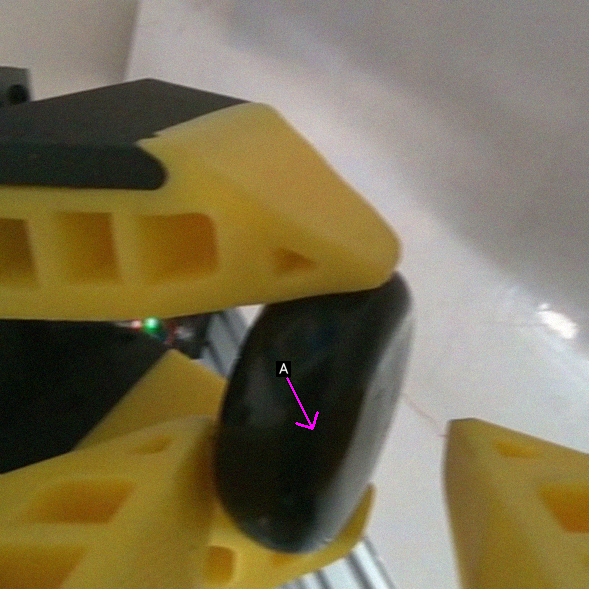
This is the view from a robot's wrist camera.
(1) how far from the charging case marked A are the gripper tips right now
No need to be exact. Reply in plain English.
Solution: The gap between the jaw tips and the charging case marked A is about 2 cm.
